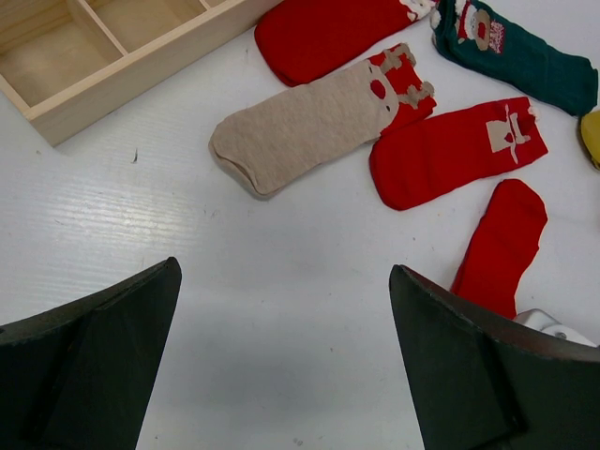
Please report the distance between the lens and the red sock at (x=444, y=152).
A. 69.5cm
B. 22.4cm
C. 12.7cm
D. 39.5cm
D.
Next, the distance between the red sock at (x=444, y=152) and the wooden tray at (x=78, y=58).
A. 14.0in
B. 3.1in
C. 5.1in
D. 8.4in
A.
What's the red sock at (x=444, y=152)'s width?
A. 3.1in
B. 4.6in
A.
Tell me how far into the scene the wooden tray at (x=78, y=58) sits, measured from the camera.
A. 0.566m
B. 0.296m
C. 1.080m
B.
